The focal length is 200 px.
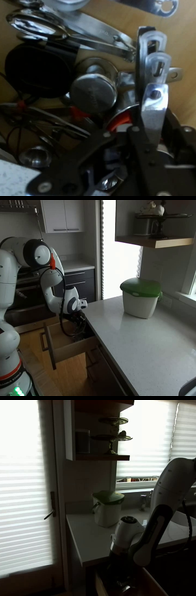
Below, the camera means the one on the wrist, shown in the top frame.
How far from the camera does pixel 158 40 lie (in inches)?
5.83

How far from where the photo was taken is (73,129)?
22.7 cm

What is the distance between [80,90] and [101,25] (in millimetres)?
62

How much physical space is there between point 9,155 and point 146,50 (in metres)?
0.229

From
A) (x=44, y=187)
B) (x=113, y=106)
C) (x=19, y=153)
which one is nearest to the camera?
(x=44, y=187)

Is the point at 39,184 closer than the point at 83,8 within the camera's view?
Yes

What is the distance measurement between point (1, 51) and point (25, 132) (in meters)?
0.107

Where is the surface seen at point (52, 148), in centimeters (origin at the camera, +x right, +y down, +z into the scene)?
(-6.0, 6.8, 27.2)

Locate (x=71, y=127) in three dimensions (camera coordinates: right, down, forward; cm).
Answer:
(-3.0, 3.3, 22.9)

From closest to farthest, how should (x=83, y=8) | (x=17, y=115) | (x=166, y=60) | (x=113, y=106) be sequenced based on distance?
(x=166, y=60) < (x=83, y=8) < (x=113, y=106) < (x=17, y=115)

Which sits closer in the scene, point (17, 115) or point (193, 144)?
point (193, 144)

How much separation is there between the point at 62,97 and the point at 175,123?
0.129 m

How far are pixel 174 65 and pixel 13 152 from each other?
0.234 meters

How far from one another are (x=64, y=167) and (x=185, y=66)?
170 millimetres

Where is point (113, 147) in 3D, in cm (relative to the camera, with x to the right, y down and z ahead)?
(0.9, 2.9, 11.7)

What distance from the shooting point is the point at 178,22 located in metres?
0.184

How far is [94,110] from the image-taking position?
7.87 inches

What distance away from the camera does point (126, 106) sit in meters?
0.186

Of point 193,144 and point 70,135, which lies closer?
point 193,144

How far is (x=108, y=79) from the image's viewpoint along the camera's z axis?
18.3 cm

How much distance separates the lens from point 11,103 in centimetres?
23.1

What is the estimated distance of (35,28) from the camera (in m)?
0.178

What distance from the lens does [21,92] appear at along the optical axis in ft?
0.736
